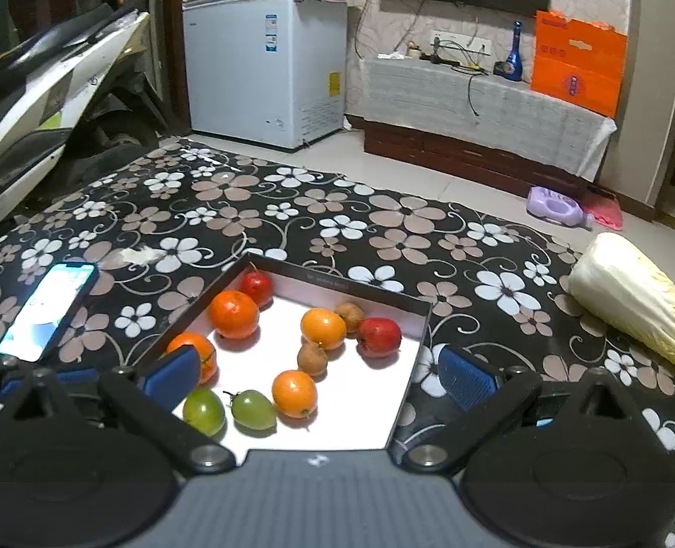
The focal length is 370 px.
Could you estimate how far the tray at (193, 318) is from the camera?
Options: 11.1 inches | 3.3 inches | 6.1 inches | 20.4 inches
11.1 inches
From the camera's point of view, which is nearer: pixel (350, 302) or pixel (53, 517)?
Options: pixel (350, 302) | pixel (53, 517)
pixel (53, 517)
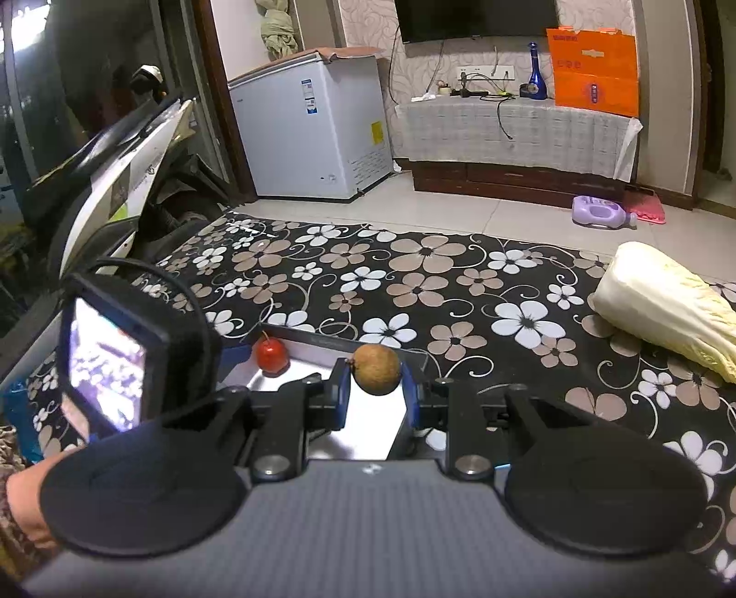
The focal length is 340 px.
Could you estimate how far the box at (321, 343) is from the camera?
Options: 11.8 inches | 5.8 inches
11.8 inches
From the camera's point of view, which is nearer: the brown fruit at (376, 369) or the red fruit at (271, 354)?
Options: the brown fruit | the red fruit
the brown fruit
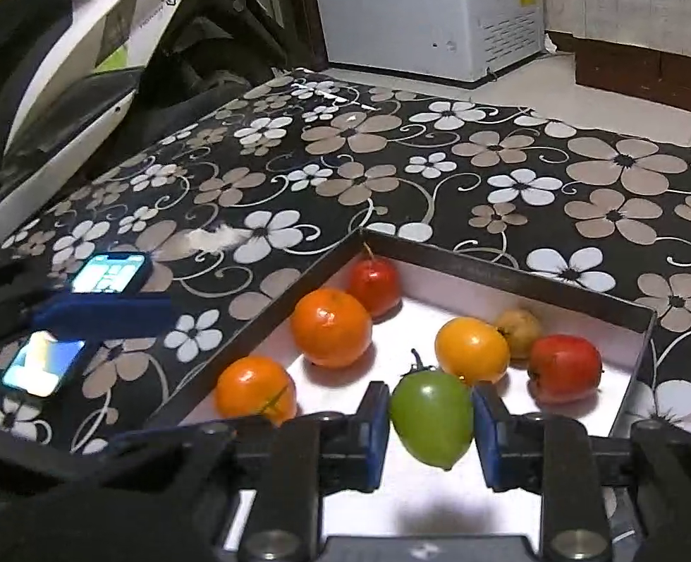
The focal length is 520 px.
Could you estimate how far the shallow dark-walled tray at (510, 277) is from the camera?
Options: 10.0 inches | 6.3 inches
10.0 inches
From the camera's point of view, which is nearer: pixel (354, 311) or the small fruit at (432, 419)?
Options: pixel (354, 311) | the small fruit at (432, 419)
the small fruit at (432, 419)
